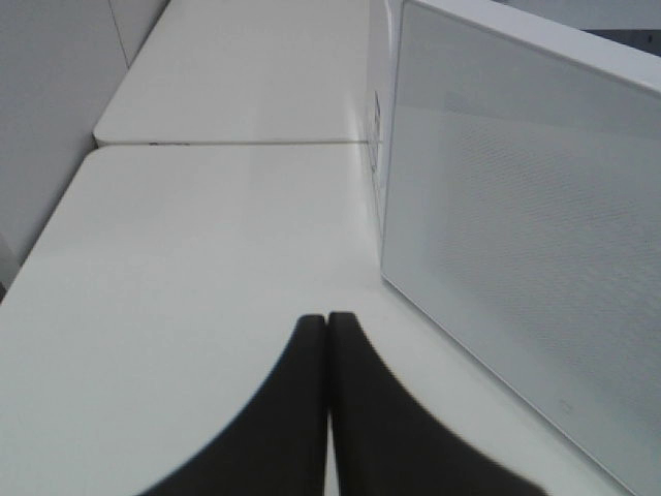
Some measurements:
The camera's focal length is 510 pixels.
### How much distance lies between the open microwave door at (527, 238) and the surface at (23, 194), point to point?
I'd say 46.9 cm.

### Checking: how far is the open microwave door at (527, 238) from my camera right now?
Estimated at 29.8 cm.

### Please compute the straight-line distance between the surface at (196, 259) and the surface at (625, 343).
About 36.0 cm apart.

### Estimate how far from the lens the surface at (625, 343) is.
Roughly 27.5 cm.

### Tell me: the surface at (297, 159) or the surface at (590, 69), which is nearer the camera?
The surface at (590, 69) sits closer.

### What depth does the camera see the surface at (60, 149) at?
I'd say 57.9 cm.

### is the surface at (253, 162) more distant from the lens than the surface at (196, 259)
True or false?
True.

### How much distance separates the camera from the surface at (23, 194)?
The depth is 50.8 cm.

